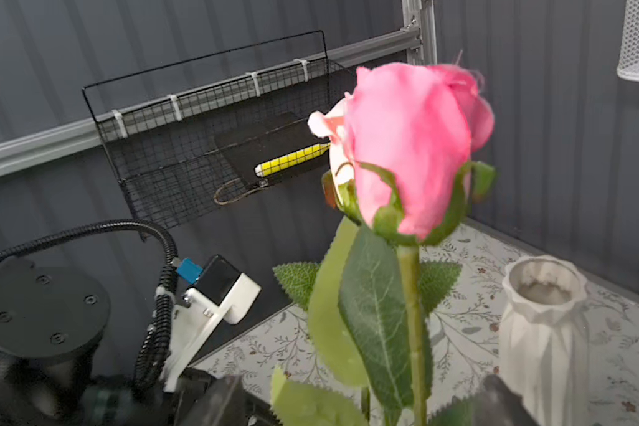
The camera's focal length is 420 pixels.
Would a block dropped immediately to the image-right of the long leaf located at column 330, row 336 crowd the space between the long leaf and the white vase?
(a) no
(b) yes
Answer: (b)
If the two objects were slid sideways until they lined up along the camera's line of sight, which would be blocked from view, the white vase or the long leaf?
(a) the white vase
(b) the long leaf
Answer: (a)
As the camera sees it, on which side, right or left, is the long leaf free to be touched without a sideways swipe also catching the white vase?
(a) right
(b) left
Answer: (b)
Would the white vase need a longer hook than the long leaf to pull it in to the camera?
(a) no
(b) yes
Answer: (b)
